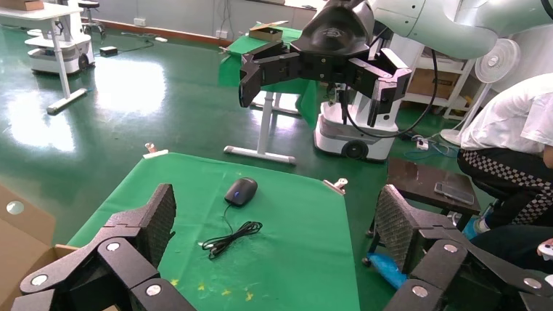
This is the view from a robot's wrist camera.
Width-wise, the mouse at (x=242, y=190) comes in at 0.061 m.
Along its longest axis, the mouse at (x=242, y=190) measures 0.092 m.
